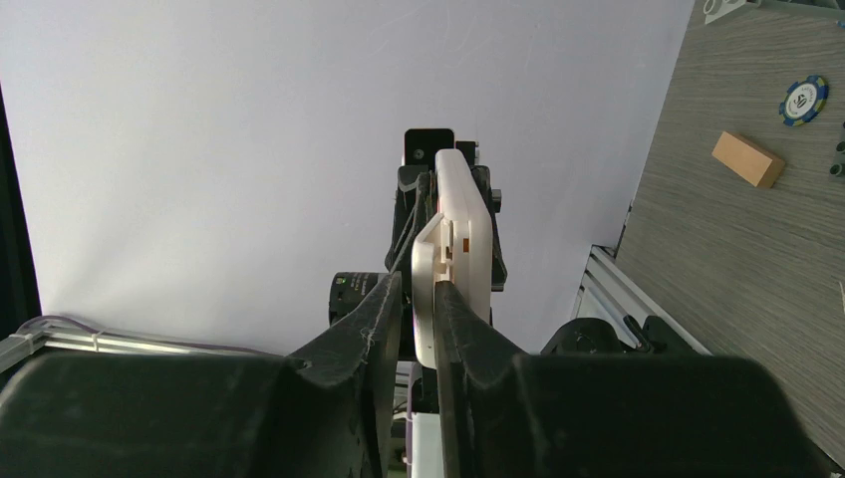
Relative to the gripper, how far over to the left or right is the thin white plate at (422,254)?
0.1 inches right

